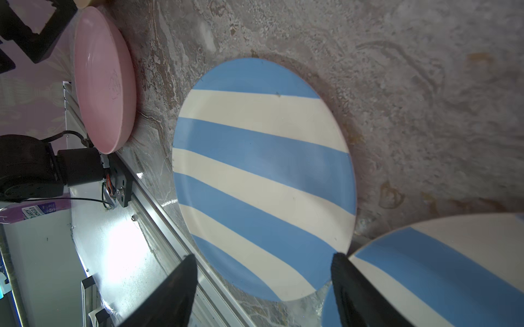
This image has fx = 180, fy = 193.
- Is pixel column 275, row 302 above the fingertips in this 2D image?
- No.
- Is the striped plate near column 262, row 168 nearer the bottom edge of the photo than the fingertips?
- No.
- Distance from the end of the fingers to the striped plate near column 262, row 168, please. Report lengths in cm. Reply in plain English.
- Close to 8.2 cm.
